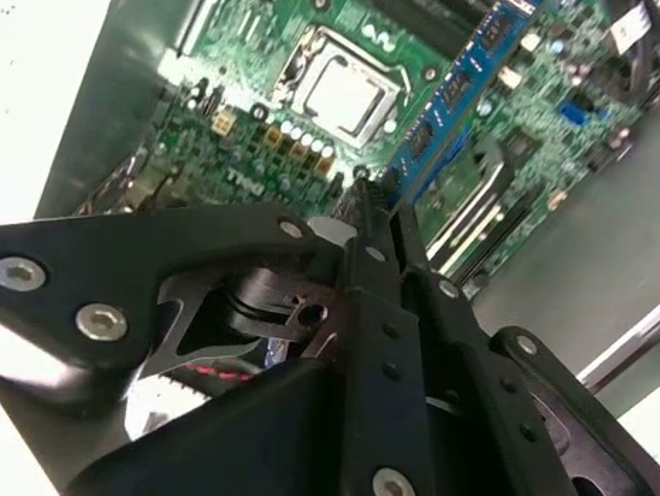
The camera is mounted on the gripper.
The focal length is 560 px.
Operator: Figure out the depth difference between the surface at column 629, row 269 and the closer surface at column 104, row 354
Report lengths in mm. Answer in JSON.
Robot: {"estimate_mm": 213}
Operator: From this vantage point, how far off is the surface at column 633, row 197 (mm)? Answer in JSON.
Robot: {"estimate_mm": 307}
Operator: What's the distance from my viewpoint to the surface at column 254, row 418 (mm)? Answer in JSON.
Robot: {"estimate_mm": 74}
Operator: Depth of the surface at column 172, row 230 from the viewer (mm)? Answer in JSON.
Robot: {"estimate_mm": 97}
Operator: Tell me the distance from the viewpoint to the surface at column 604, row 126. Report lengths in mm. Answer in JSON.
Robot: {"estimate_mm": 336}
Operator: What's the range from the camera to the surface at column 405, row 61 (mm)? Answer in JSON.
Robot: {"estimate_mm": 327}
